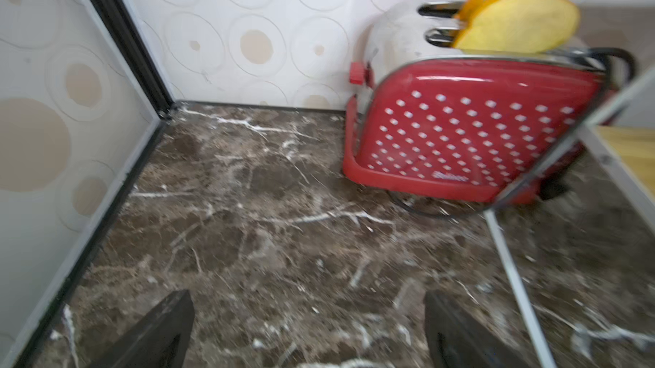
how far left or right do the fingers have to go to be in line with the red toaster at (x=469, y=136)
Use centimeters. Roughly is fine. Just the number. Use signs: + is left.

-18

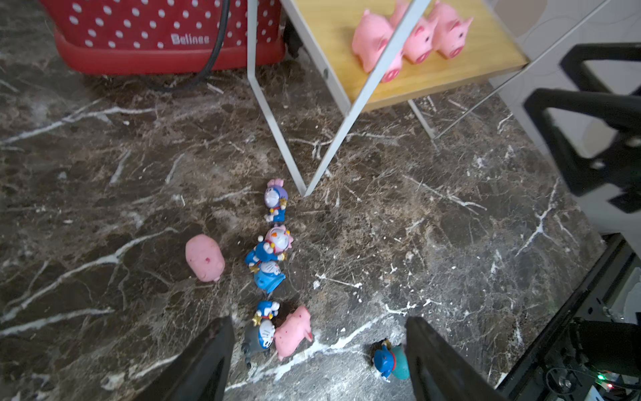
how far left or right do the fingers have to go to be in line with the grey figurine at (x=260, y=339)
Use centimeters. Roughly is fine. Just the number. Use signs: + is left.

+6

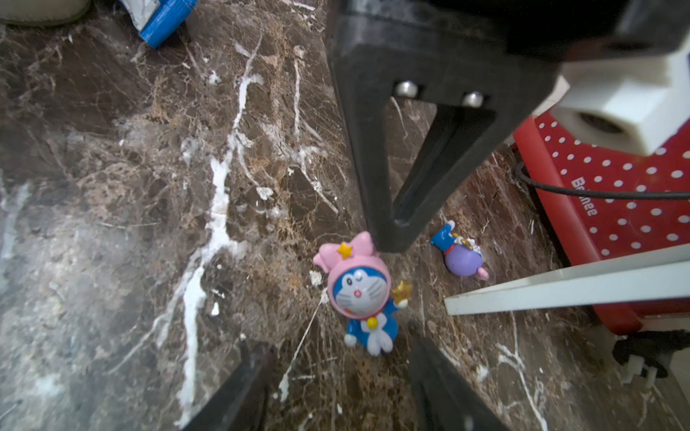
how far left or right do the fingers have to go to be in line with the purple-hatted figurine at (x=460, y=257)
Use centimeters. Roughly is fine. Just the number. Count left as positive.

-9

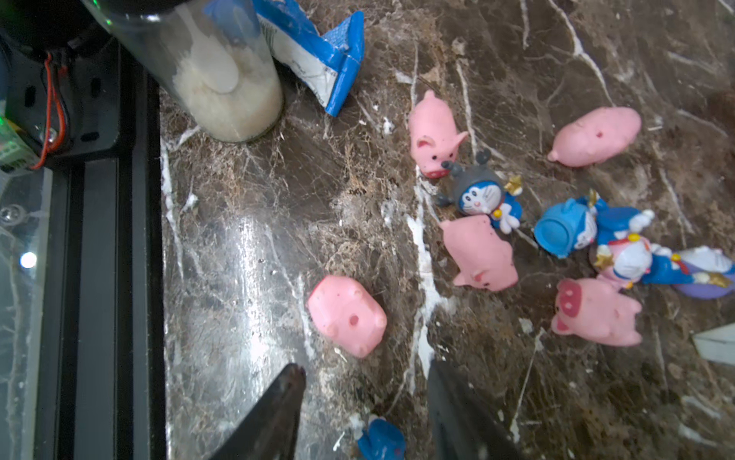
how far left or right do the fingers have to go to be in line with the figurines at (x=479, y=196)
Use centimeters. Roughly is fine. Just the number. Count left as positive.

-7

